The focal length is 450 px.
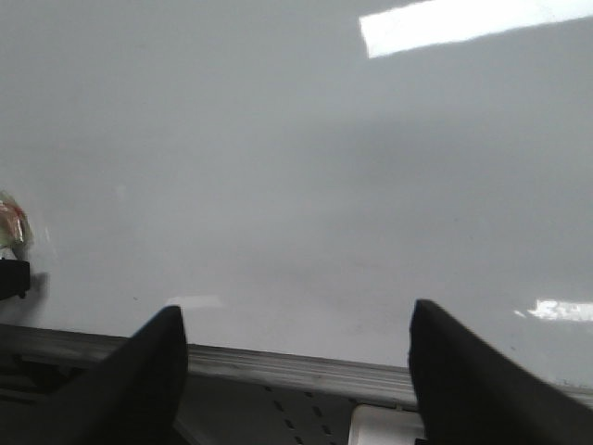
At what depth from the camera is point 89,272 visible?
0.324m

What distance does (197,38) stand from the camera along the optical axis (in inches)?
11.81

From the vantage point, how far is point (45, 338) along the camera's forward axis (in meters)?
0.331

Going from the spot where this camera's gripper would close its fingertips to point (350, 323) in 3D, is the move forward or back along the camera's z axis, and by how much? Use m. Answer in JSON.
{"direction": "forward", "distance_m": 0.146}

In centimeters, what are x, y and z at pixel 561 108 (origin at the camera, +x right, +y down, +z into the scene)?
(13.2, -5.3, 23.2)

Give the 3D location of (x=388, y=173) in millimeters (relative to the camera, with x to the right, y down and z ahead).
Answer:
(50, -22, 259)

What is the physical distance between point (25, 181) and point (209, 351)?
0.639 feet

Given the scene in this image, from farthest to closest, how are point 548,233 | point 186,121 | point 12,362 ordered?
point 12,362 → point 186,121 → point 548,233

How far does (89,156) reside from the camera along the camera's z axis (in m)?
0.327

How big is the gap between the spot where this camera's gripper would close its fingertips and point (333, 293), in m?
0.152

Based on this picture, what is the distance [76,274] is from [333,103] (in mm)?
218

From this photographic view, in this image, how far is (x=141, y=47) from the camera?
1.030 feet

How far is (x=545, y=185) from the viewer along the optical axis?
0.234m

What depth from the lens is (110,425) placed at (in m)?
0.071

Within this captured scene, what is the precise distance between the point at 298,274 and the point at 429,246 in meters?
0.078

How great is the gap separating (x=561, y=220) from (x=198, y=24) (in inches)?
9.68

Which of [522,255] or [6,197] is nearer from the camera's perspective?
[522,255]

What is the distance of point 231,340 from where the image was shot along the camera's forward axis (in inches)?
11.30

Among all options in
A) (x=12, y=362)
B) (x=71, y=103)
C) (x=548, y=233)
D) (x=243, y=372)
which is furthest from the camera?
(x=12, y=362)

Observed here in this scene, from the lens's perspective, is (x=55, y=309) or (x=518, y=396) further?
(x=55, y=309)

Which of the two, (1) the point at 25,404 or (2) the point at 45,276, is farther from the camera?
(1) the point at 25,404

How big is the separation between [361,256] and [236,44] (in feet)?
0.509

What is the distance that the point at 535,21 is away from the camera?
0.776ft

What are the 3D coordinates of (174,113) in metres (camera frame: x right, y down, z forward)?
(-0.084, -0.066, 0.305)

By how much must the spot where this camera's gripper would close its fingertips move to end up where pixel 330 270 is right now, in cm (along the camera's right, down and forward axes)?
(1.7, 0.2, 15.1)

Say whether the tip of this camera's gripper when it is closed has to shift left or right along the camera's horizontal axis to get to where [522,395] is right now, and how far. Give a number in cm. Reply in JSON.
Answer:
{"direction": "right", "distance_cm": 3.5}

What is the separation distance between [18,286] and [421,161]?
0.284 meters
